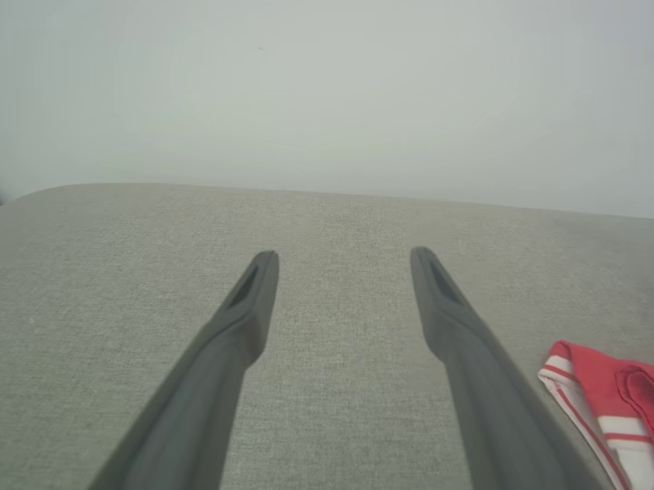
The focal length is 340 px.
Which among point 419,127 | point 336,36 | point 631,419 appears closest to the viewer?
point 631,419

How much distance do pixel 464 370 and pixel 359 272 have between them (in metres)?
0.243

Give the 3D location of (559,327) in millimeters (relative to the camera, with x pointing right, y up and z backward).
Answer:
(193, -69, -257)

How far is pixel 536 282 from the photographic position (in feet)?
0.991

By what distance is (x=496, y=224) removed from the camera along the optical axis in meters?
0.404

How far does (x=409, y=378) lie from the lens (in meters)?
0.222

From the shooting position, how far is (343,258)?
327 millimetres

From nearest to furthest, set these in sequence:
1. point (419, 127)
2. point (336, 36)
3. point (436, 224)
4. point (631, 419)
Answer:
1. point (631, 419)
2. point (436, 224)
3. point (336, 36)
4. point (419, 127)

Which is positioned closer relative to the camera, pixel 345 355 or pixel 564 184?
pixel 345 355

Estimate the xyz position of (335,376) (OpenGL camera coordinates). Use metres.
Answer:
(0.006, -0.087, -0.222)

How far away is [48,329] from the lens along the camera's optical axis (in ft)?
0.824

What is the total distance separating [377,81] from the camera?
543 mm

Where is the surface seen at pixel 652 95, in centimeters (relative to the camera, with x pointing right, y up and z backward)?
(59.0, 27.2, -51.8)

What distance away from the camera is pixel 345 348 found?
24.1 centimetres

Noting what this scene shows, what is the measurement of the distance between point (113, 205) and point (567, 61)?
715 mm

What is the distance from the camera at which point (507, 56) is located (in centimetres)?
50.7

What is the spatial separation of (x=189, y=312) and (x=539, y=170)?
659 mm

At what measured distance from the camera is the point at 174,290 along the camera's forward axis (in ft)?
0.934

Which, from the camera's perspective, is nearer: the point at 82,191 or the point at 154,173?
the point at 82,191

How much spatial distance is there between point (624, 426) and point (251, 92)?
0.617m

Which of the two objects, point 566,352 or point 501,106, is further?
point 501,106

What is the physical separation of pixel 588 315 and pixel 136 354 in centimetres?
35.7

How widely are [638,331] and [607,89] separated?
19.56 inches
